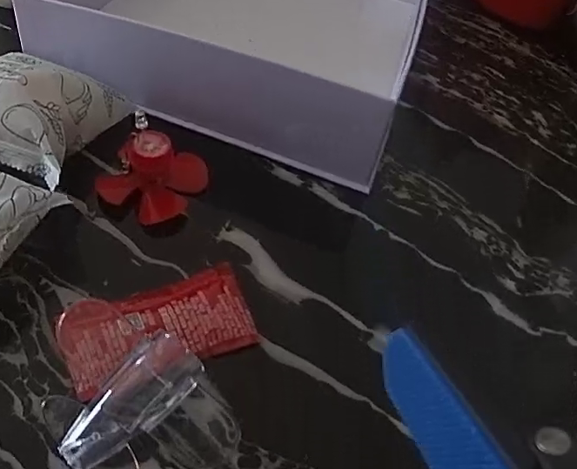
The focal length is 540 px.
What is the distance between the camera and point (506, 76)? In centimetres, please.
37.4 cm
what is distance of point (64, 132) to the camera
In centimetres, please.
23.3 cm
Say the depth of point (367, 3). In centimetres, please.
40.0 cm
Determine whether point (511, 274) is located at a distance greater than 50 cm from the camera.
no
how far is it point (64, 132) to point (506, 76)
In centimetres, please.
31.8 cm
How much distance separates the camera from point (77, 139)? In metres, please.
0.250 m
